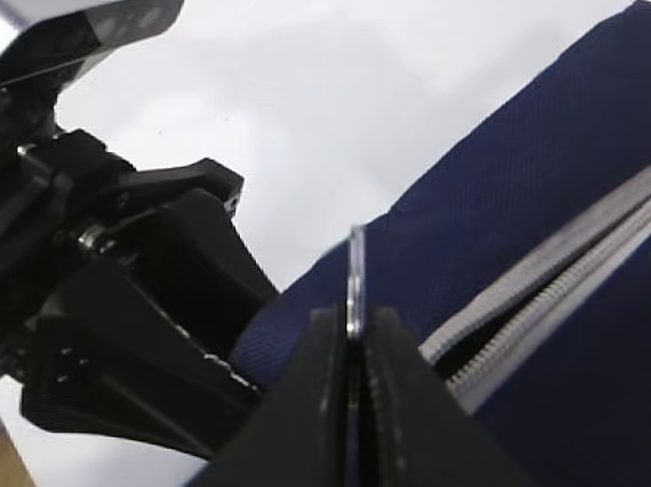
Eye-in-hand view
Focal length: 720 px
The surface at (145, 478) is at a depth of 0.462m.
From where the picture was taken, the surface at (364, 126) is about 0.574m away.
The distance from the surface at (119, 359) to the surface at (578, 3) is 0.500m.
